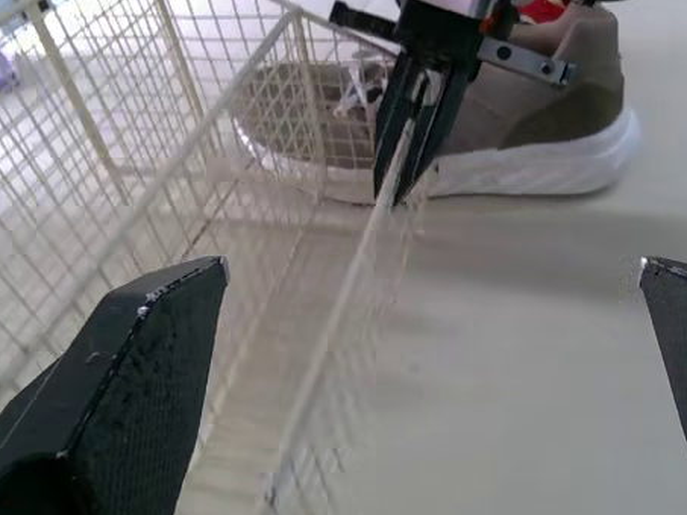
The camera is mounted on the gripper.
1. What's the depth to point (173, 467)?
The depth of point (173, 467) is 7.8 centimeters.
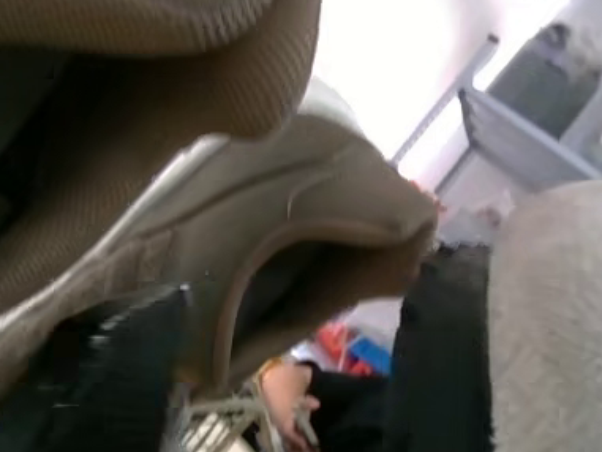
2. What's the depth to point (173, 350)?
The depth of point (173, 350) is 9.6 centimeters.
